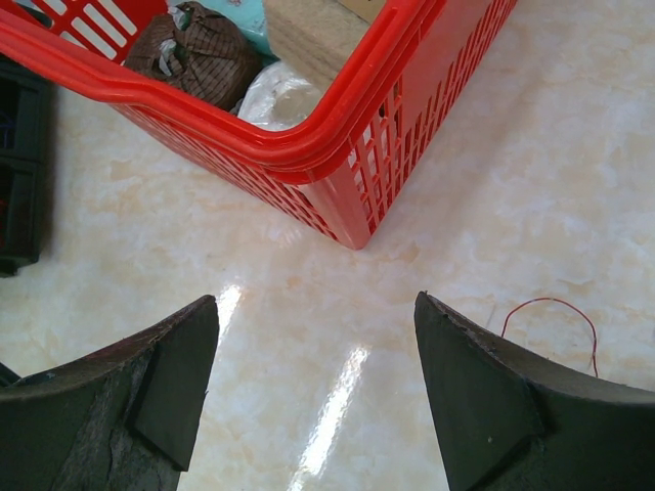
Is the basket at (381, 127) positioned to the left or right of the gripper in this frame? From what I can see, right.
How much reach is still needed along the approach axis to get level with the basket at (381, 127)? Approximately 11.2 centimeters.
